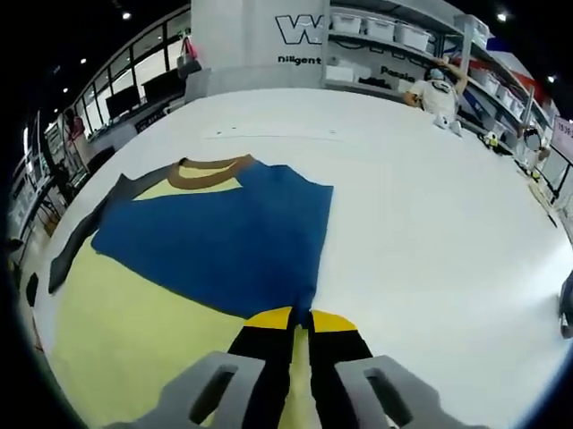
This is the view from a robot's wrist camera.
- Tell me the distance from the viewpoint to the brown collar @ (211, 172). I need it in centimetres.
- 22.9 centimeters.
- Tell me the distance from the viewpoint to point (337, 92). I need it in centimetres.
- 65.8 centimeters.
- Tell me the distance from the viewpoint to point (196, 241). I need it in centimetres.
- 15.1 centimeters.
